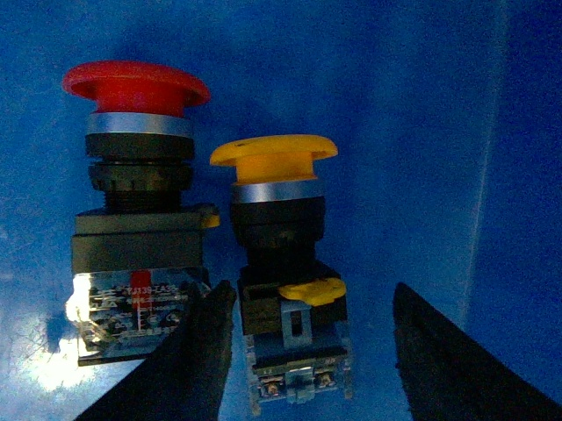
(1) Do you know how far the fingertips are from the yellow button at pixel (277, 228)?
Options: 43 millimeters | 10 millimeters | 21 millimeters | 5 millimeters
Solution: 21 millimeters
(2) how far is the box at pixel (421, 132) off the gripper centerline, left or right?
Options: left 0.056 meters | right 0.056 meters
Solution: right 0.056 meters
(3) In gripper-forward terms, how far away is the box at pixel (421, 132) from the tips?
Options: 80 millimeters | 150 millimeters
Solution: 80 millimeters
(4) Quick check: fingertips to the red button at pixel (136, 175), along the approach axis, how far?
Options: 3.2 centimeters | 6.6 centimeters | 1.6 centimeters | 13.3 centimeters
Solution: 1.6 centimeters
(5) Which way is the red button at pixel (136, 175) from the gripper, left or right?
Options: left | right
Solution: left
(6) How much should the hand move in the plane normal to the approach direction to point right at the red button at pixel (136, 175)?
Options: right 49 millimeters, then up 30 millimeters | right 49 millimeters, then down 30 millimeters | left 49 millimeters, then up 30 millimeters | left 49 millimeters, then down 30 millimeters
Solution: left 49 millimeters, then up 30 millimeters
